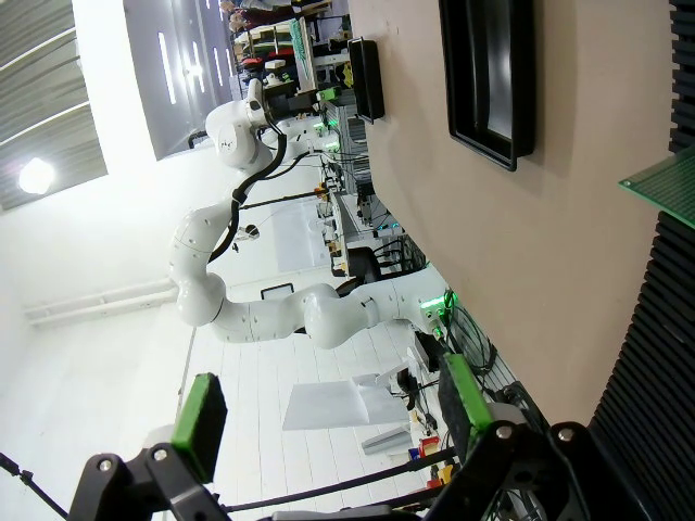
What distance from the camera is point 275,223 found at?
2.92 m

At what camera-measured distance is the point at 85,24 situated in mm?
3004

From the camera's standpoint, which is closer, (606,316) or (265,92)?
(606,316)

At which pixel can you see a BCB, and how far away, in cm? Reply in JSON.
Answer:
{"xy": [665, 188], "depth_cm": 11.7}

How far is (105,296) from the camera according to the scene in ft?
14.56

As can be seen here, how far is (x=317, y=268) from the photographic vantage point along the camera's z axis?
315.4 centimetres

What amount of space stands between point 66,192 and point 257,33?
9.573 ft

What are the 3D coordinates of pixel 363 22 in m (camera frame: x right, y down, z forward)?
(0.029, -0.546, 0.747)

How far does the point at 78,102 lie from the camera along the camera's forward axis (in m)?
3.42

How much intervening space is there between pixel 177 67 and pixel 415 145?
5.86 metres

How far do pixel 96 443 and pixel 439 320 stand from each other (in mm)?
3276

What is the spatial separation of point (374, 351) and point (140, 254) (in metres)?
3.08

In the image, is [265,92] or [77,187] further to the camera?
[77,187]

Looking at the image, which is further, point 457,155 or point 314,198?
point 314,198

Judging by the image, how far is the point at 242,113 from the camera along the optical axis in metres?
0.84

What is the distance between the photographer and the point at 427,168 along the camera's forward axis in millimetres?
608

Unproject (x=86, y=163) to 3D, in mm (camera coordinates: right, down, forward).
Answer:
(-3120, -1249, 3782)

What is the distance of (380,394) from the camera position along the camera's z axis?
4.275 feet
